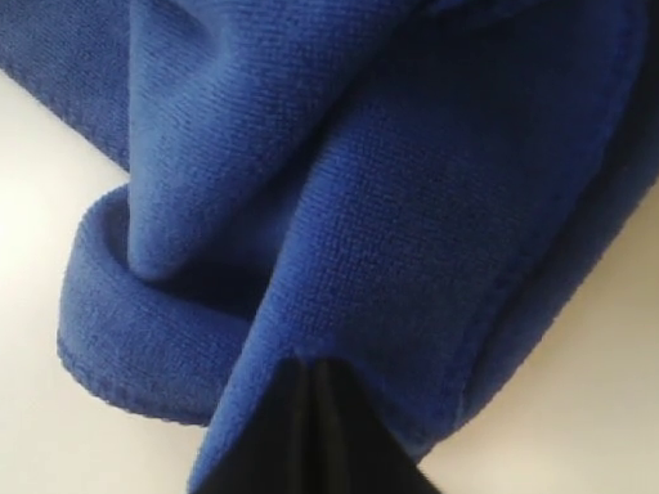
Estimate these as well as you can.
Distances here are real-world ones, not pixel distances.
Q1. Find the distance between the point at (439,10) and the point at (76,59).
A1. 100 mm

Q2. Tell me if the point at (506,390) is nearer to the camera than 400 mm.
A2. Yep

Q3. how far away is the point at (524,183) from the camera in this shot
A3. 133 mm

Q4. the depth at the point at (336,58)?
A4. 109 mm

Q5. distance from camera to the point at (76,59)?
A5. 164 mm

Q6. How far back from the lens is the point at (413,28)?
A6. 117 mm

